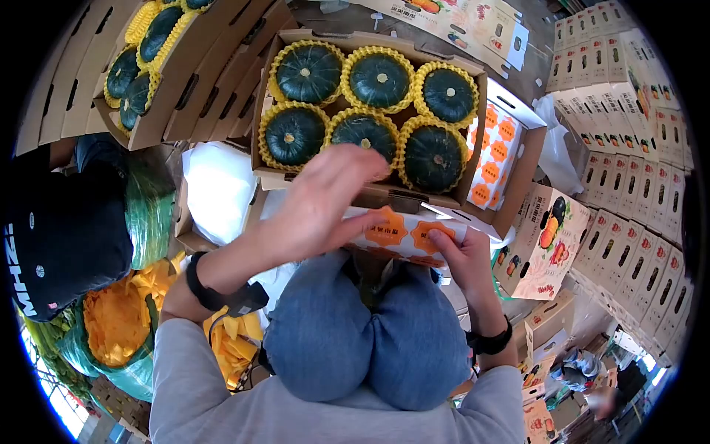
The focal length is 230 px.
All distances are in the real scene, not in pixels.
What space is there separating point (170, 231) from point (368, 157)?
83.9cm

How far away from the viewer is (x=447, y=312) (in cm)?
23.3

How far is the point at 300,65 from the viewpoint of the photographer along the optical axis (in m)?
0.242

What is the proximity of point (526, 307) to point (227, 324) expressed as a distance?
1156 mm

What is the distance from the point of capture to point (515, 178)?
1.744 ft

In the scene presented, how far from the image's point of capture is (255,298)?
275mm

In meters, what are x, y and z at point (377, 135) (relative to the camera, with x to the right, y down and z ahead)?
(0.033, -0.120, 0.276)

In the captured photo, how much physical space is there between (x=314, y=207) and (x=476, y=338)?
313 mm

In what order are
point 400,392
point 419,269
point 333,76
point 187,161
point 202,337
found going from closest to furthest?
point 400,392 → point 202,337 → point 333,76 → point 419,269 → point 187,161

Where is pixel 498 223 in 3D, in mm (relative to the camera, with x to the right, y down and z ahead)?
(429, -14, 570)

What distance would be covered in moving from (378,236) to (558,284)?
62.9 cm

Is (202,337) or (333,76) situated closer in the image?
(202,337)

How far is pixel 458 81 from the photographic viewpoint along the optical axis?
9.44 inches

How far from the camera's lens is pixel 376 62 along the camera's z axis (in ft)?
0.784

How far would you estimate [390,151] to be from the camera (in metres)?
0.292

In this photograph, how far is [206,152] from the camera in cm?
48.8

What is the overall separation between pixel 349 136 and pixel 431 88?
0.136 meters

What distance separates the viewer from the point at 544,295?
476mm

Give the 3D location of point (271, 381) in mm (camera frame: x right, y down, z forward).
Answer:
(-96, 183, 214)

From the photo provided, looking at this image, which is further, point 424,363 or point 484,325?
point 484,325

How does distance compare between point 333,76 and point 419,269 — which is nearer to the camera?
point 333,76

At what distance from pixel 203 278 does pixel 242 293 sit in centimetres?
6.7

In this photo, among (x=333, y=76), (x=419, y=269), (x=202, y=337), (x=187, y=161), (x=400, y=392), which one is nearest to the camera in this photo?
(x=400, y=392)
